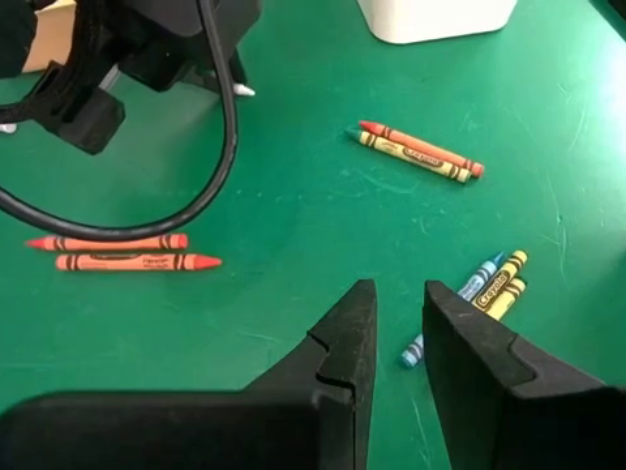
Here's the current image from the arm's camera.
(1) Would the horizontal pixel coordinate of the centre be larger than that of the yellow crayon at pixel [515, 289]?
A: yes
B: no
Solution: B: no
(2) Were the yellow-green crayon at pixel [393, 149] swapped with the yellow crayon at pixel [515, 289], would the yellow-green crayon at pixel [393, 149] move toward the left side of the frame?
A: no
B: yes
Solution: A: no
